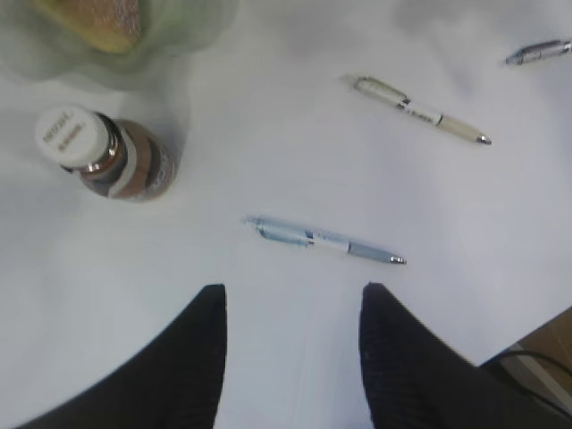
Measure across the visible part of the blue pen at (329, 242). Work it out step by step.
True size ≈ 15.0 cm
Edges: (244, 222), (406, 260)
Apparent size = √((406 − 244)² + (260 − 222)²) = 166 px
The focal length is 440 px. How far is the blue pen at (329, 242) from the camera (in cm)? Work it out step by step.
Distance = focal length × true size / apparent size = 440 × 15.0 / 166 = 39.8 cm
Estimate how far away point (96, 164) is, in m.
0.237
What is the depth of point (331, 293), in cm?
39.2
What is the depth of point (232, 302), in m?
0.381
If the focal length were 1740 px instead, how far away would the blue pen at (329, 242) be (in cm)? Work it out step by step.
Distance = focal length × true size / apparent size = 1740 × 15.0 / 166 = 157.2 cm
